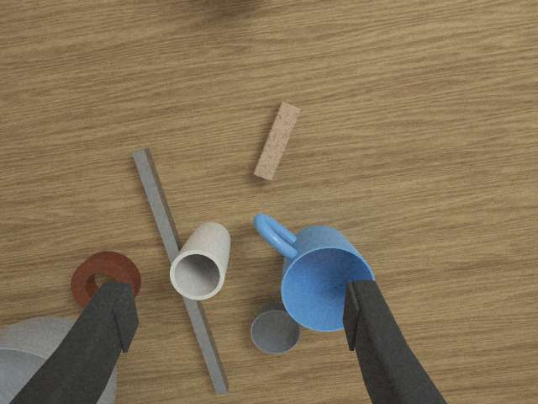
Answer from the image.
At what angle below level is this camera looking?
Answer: about 75°
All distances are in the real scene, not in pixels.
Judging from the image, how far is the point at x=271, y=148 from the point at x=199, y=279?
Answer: about 125 mm
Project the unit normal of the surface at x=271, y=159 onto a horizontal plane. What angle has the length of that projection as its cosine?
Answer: about 90°
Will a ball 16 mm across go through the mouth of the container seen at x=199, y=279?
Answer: yes
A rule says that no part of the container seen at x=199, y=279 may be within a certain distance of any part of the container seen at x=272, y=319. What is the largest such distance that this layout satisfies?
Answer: about 62 mm
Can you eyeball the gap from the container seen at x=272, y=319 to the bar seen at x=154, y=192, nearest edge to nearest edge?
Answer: about 42 mm
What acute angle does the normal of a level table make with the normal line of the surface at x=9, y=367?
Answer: about 0°
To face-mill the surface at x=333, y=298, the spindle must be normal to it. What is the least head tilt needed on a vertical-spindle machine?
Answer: about 85°
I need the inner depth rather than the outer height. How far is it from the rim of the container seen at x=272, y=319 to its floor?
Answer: about 17 mm
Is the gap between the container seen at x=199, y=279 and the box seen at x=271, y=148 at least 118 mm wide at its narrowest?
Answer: no
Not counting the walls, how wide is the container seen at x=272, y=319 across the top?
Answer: about 46 mm
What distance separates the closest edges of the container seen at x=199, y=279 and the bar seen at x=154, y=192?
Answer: about 10 mm
